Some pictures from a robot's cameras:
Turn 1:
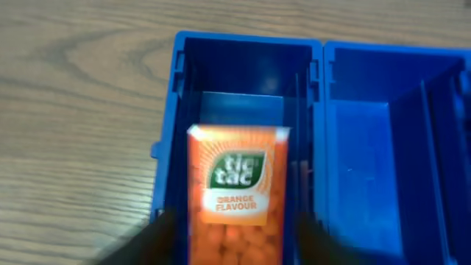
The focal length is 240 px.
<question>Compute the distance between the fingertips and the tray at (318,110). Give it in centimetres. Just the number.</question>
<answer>8.9</answer>
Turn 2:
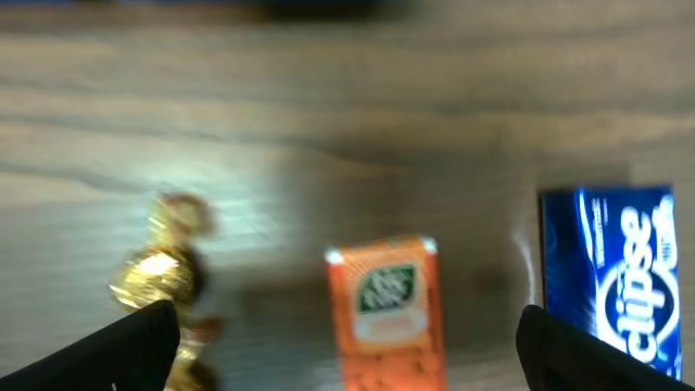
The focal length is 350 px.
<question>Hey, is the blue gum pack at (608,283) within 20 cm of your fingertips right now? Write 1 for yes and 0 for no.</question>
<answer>1</answer>
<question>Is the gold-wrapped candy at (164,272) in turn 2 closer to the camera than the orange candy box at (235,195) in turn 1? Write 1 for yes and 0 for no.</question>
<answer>0</answer>
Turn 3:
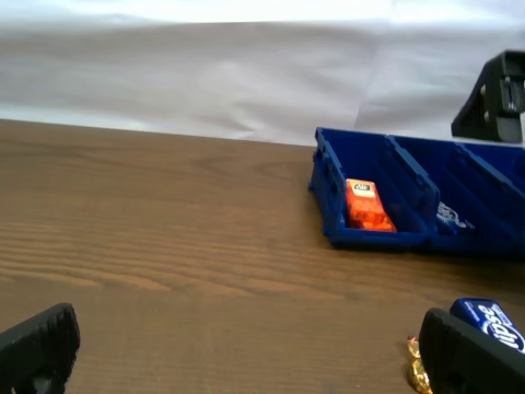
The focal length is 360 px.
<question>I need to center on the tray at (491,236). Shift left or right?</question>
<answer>right</answer>
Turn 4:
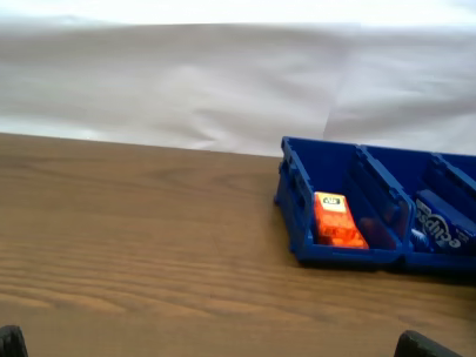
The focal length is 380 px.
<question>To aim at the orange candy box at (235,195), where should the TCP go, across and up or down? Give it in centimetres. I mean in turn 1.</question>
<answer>0.2 right, then 1.9 up</answer>
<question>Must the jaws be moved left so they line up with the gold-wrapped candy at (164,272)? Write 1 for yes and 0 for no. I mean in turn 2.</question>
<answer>1</answer>
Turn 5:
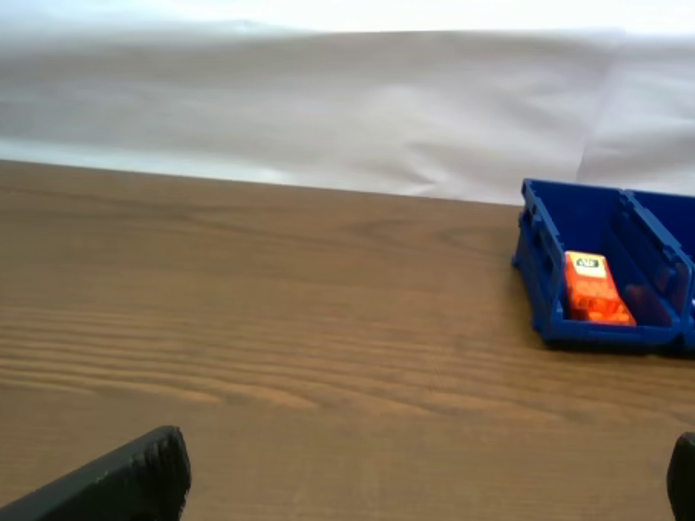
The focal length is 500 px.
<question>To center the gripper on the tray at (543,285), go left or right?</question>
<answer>right</answer>
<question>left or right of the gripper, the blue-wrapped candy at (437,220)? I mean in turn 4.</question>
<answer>right</answer>
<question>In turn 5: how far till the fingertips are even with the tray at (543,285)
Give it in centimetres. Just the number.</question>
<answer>28.7</answer>
